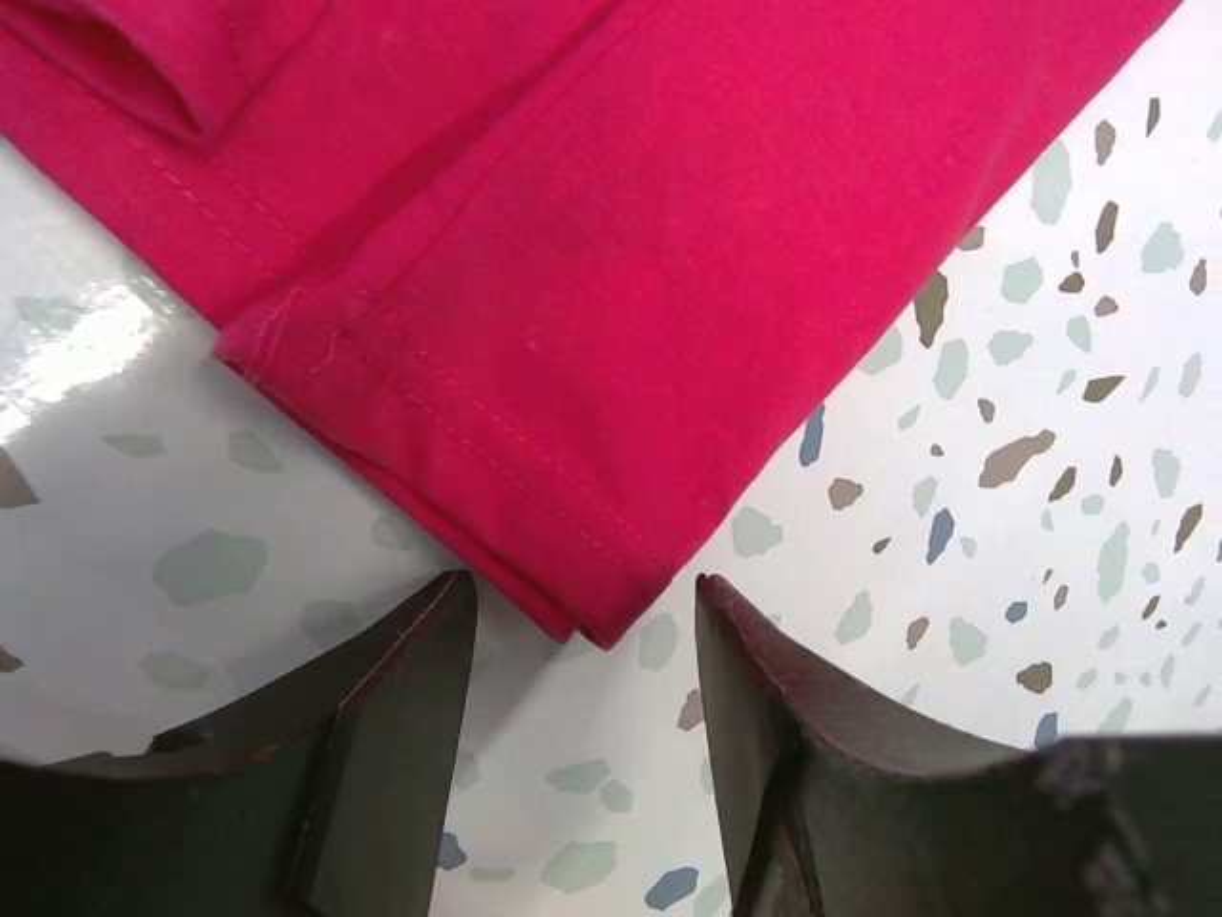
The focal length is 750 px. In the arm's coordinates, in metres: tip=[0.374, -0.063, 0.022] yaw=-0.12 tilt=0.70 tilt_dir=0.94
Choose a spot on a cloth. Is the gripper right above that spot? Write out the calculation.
Cloth: pixel (554, 256)
Spot straight below the gripper: (582, 587)
Error right in the image ≈ -0.004 m
Error up in the image ≈ 0.063 m
Image right, in the arm's axes = (cos(yaw), sin(yaw)) = (cos(-0.12), sin(-0.12)) = (0.993, -0.120)
Image up, in the arm's axes = (-sin(yaw), cos(yaw)) = (0.120, 0.993)
Move = error right * image right + error up * image up = -0.004 * (0.993, -0.120) + 0.063 * (0.120, 0.993) = (0.004, 0.063) m
Target = tip + move = (0.374, -0.063) + (0.004, 0.063) = (0.378, 0.000) m
Length of the move = sqrt(0.004^2 + 0.063^2) = 0.063 m
Lined up (within 0.02 m)? 0.063 >= 0.02, so no
